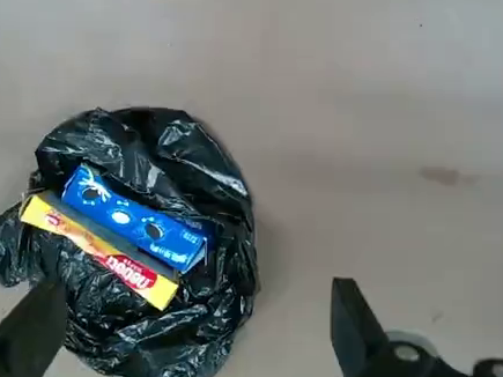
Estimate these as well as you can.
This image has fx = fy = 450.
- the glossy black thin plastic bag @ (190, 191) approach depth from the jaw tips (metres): 0.36
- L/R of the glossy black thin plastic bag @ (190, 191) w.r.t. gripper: left
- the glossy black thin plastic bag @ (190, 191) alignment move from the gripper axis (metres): 0.04 left; 0.06 down
